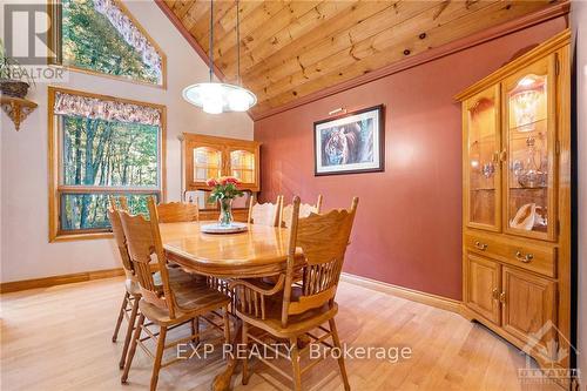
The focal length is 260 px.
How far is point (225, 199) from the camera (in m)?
1.993
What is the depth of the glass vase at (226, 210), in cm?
214.5
